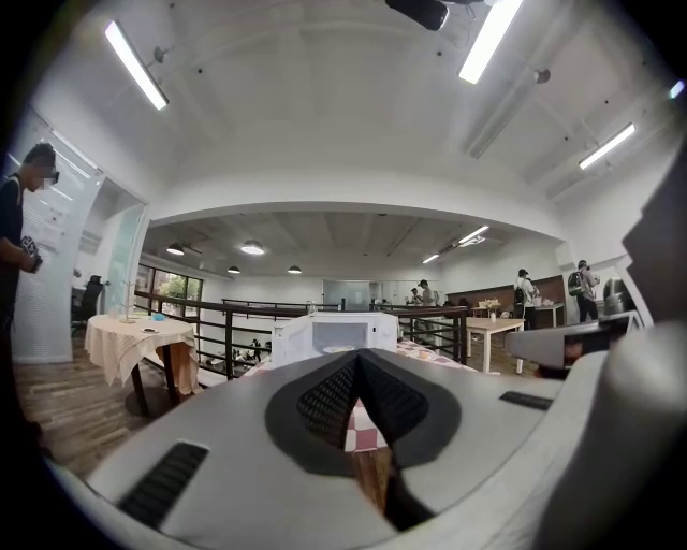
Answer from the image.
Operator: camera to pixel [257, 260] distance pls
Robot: Pixel [257, 260] is at a depth of 482cm.
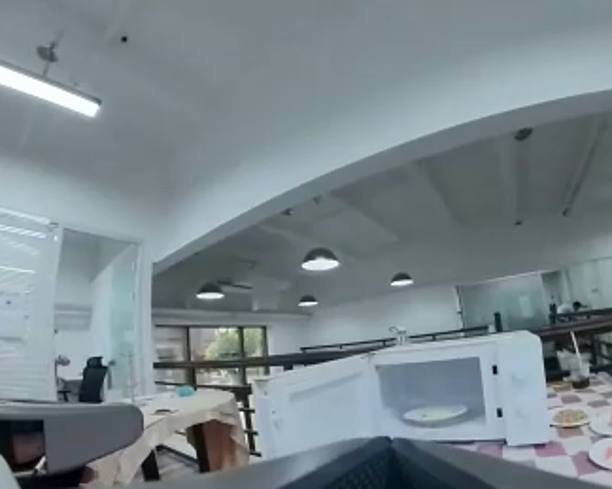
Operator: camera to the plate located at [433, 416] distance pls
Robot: The plate located at [433, 416] is at a depth of 60cm.
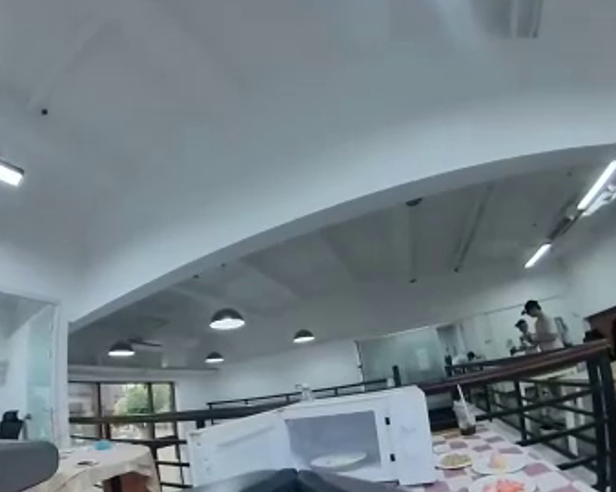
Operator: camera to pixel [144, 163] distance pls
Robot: Pixel [144, 163] is at a depth of 257cm.
